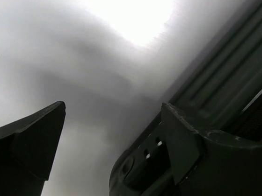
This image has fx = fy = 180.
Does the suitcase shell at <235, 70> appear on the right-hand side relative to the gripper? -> yes
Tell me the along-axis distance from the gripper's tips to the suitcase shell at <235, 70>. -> about 1.7 centimeters
